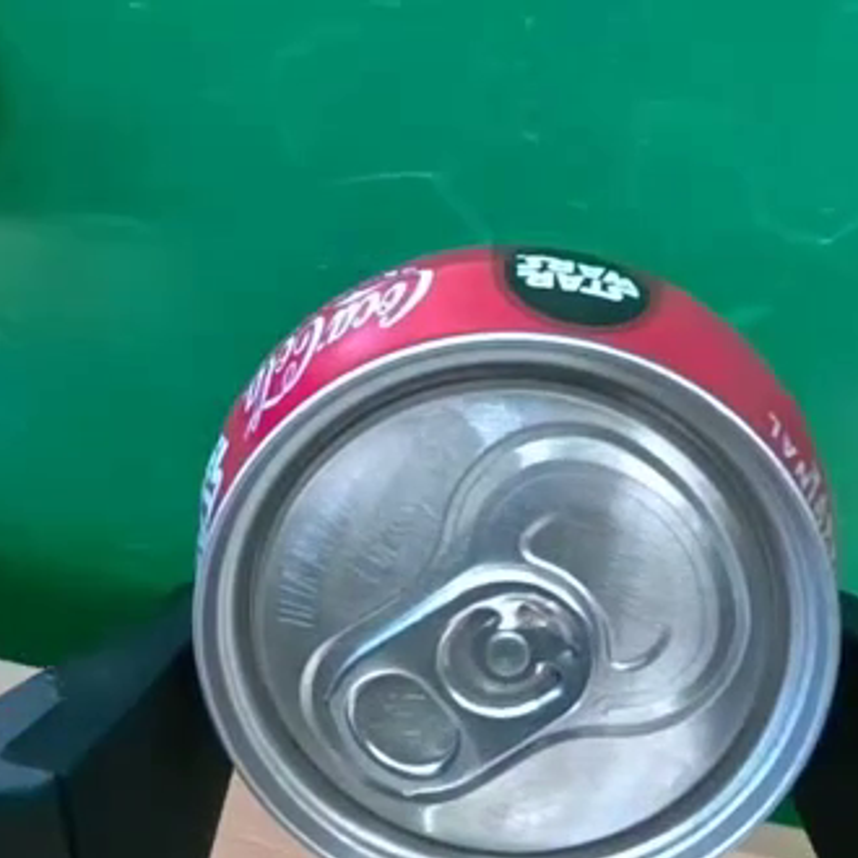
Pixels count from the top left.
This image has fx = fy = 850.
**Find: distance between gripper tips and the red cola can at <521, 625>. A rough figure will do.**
about 4 cm

